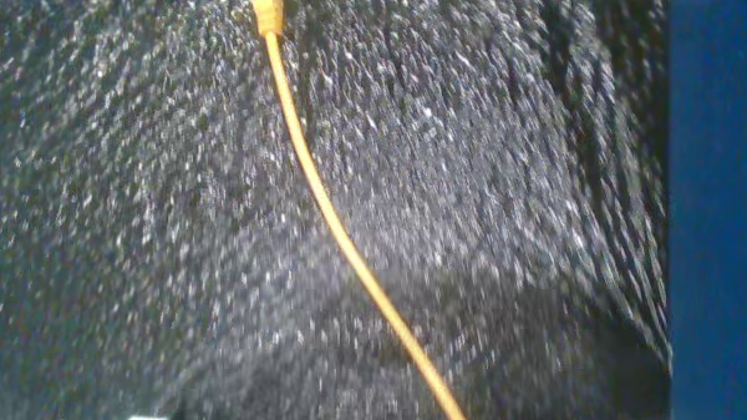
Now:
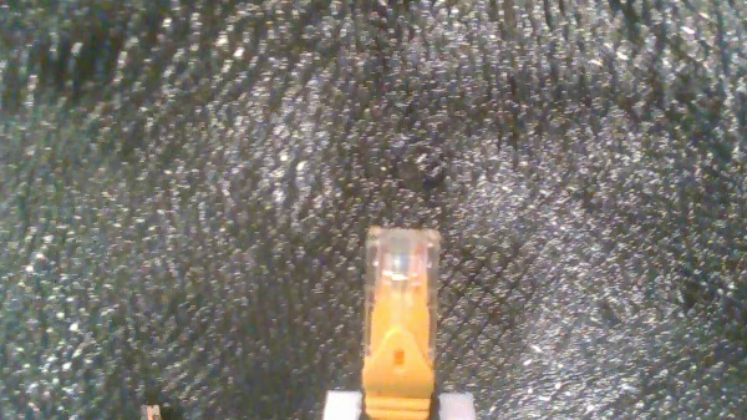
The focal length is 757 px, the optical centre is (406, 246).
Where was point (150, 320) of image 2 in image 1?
out of view
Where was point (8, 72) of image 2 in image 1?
out of view
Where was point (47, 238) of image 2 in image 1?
out of view
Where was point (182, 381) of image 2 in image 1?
out of view
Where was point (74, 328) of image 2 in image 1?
out of view
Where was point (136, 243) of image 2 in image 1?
out of view
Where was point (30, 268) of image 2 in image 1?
out of view
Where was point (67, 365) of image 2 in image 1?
out of view
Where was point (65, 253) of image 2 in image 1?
out of view
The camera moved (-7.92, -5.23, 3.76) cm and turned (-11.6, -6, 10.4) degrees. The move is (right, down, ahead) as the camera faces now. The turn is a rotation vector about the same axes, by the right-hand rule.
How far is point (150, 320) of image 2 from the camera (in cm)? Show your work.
Match in image 1: out of view, so can't triangulate
Estimated depth: about 37.1 cm
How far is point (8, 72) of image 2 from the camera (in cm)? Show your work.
Match in image 1: out of view, so can't triangulate
Estimated depth: about 37.3 cm
